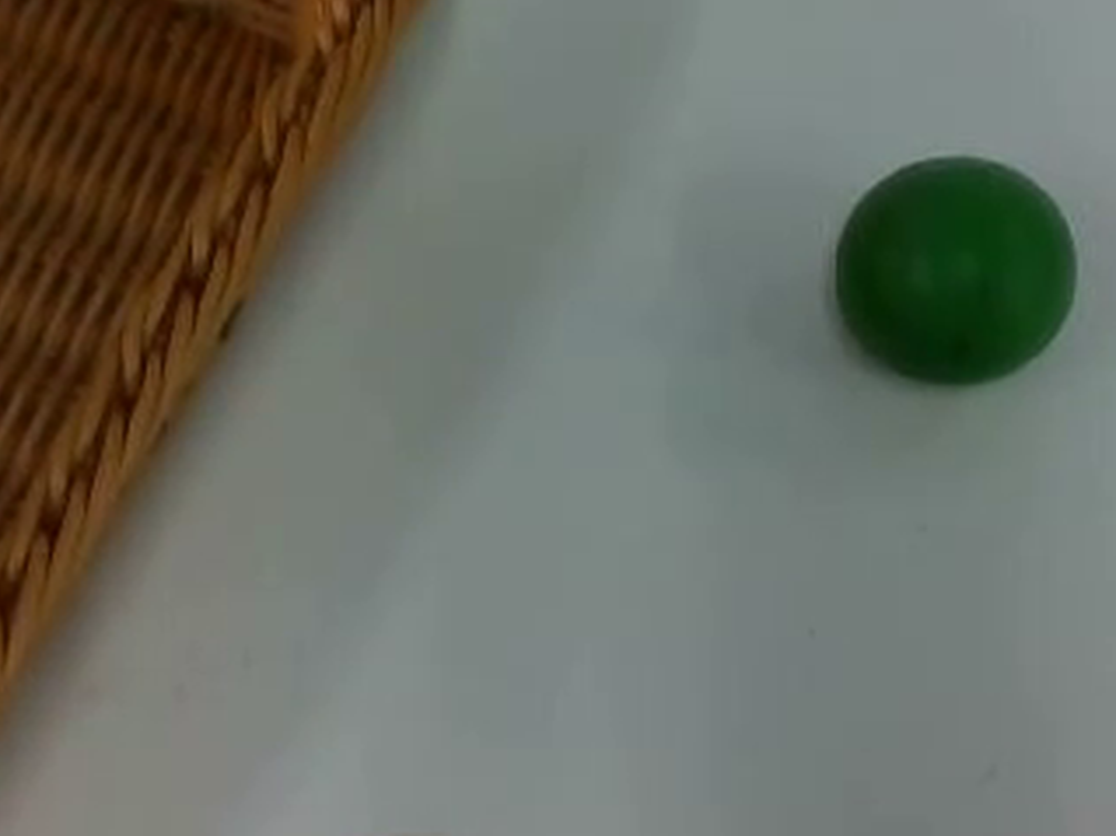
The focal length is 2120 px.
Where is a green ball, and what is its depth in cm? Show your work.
Position in the image: (956, 253)
Edge pixels: (837, 271), (1075, 271)
Size in pixels = 1075 - 837 = 238 px
True size ≈ 4.3 cm
Distance = focal length × true size / size in pixels = 2120 × 4.3 / 238 = 38.3 cm
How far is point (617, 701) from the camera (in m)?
0.389
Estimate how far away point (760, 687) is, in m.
0.388
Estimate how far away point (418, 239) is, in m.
0.426
